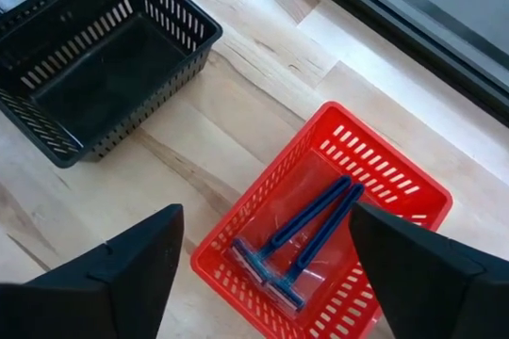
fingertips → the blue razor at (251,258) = 5 inches
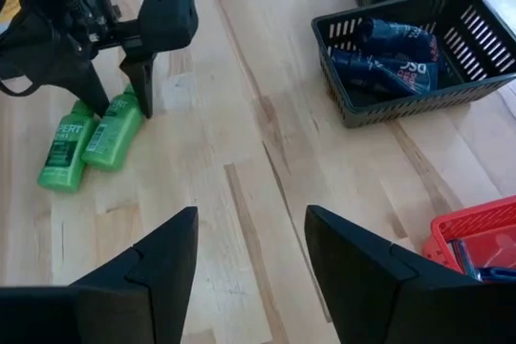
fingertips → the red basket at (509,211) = 9 inches
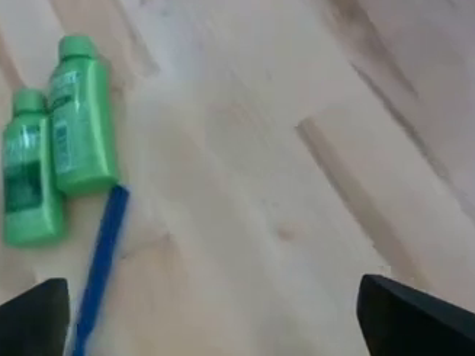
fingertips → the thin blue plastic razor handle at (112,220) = 7 inches
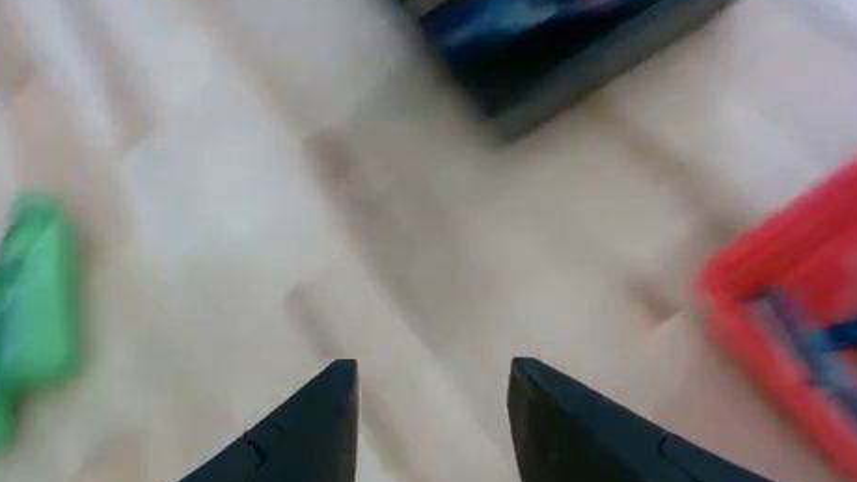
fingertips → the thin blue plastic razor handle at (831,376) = 7 inches
